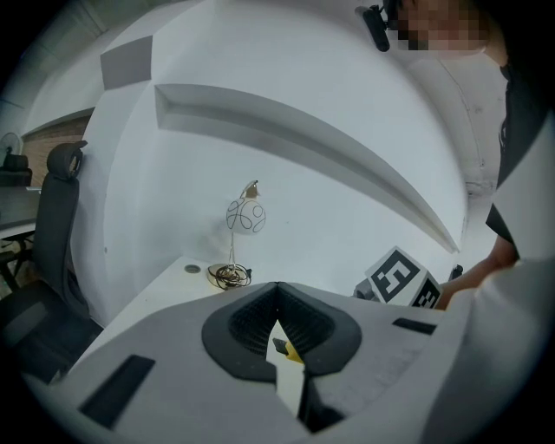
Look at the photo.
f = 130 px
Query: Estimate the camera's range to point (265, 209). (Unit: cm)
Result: 59.9cm
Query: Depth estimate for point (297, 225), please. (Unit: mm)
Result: 640mm
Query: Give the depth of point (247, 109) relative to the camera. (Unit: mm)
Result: 467mm
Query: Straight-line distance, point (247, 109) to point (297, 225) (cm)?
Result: 58.8cm
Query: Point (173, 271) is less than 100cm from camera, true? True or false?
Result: true
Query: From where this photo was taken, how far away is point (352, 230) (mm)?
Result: 713mm
